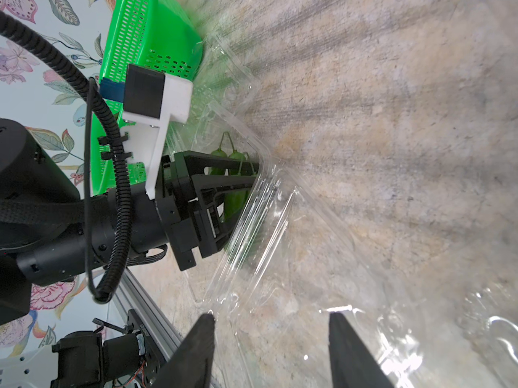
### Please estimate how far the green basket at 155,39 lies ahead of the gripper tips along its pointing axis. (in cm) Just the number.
33.4

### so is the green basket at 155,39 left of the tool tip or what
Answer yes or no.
yes

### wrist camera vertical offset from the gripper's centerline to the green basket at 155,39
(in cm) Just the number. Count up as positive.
+9.9

